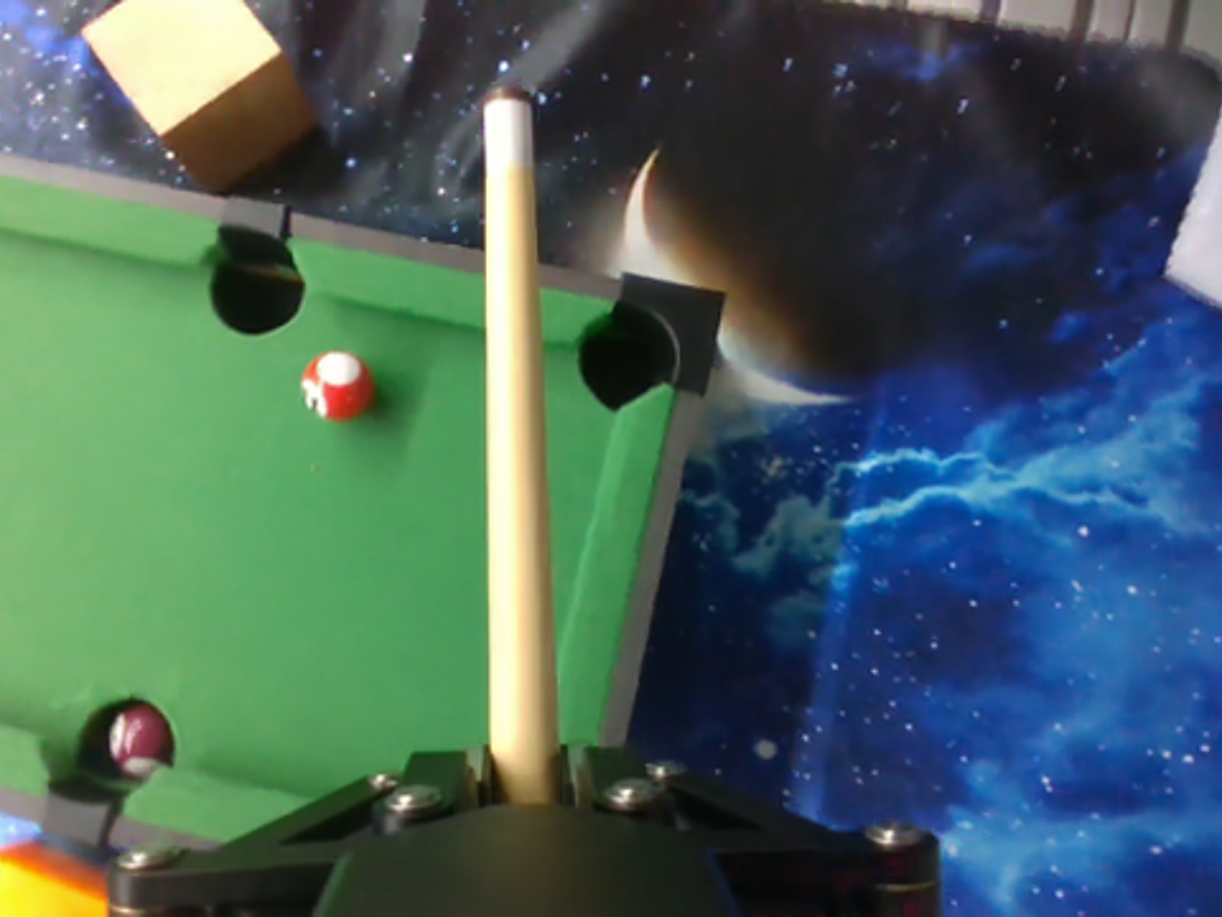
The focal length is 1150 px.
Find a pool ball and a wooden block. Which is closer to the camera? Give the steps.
Pool ball: pixel (337, 383), depth ≈ 39.9 cm
Wooden block: pixel (189, 52), depth ≈ 44.6 cm
Comparison: 39.9 < 44.6
Answer: pool ball
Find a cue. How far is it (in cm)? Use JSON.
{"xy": [523, 709], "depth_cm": 16.3}
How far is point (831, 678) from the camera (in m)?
0.450
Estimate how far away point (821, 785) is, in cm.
44.2
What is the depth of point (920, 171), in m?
0.484
